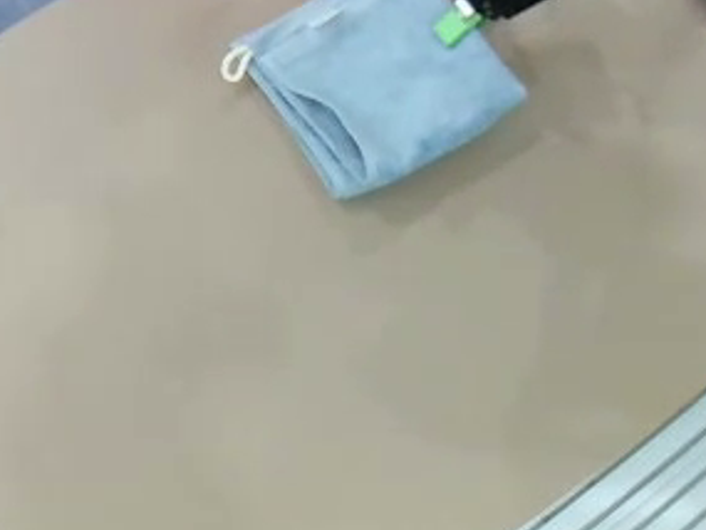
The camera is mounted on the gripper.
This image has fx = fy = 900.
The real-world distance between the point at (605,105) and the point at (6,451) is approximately 566 mm.
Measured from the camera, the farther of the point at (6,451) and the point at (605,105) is the point at (605,105).
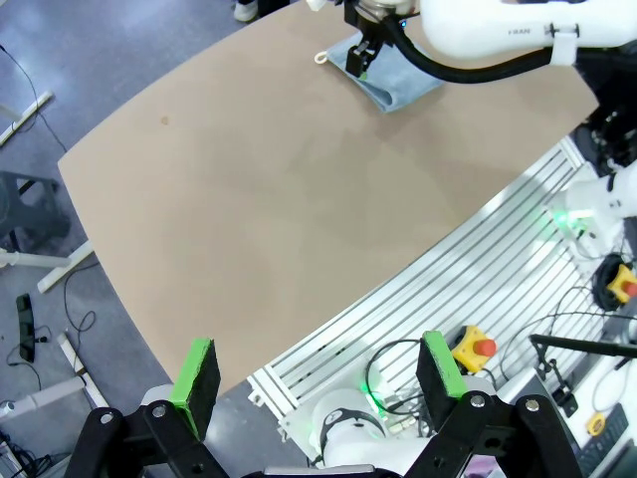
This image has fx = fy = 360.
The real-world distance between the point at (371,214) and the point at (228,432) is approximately 1268 mm.
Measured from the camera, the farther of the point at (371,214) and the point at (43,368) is the point at (43,368).
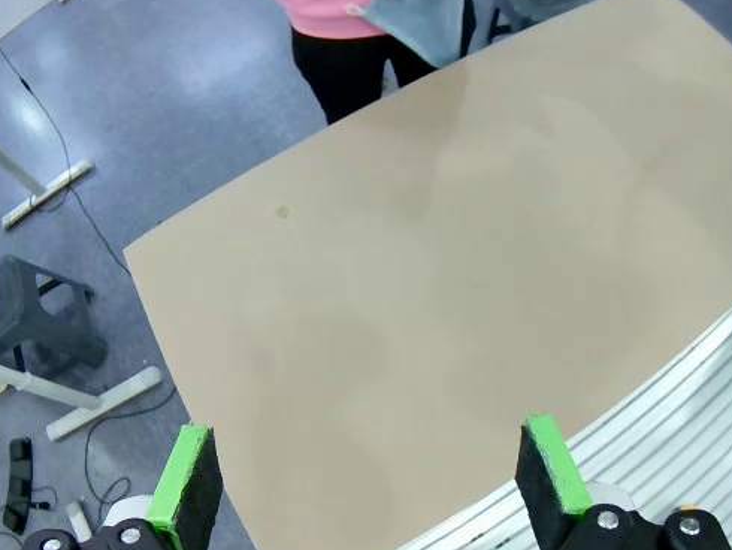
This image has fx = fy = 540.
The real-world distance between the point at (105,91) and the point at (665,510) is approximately 2583 mm.
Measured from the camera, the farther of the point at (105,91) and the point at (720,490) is the point at (105,91).
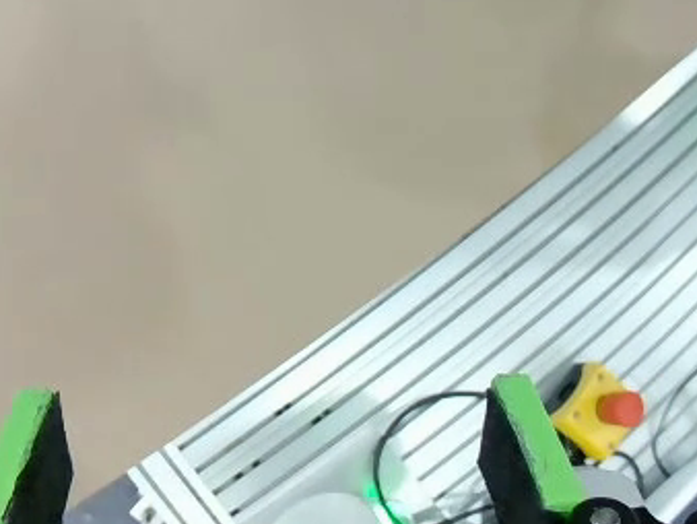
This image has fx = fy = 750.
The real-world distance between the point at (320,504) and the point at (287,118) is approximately 389 mm.
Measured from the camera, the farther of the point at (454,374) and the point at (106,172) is the point at (454,374).
